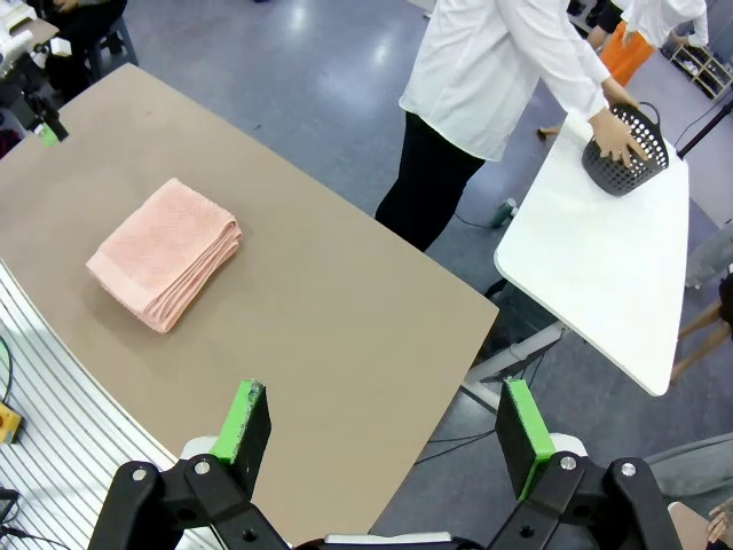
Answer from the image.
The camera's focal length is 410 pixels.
Input: Tell me the distance from the viewpoint to the towel at pixel (166, 253).
Output: Roughly 0.67 meters.
Input: how far apart pixel (700, 211) and the towel at pixel (166, 253)
Output: Close to 3.78 meters.
Input: Verify: pixel (34, 322) has smaller depth from the camera than pixel (648, 431). Answer yes or no.
Output: yes
Input: Tell me how far into the scene pixel (325, 463) sits, measured from the camera.
Output: That's 0.64 meters.
Input: How far off is pixel (648, 431) from pixel (336, 88)?
Output: That's roughly 2.60 meters.
Input: Say which is more distant from the camera: pixel (495, 215) or pixel (700, 211).
Output: I'd go with pixel (700, 211).
